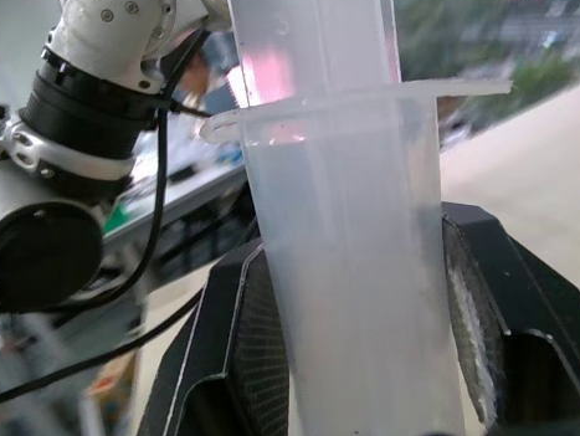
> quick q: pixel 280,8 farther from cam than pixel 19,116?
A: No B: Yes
A
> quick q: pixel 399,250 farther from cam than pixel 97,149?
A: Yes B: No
B
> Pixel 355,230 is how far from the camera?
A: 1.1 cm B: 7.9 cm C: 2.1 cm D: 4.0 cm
B
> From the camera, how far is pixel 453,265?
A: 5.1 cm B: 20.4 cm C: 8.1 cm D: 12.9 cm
C
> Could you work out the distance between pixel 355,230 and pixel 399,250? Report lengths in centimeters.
0.8 cm
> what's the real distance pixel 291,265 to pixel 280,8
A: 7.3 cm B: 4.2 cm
B
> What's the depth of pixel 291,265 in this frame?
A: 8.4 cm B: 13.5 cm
A
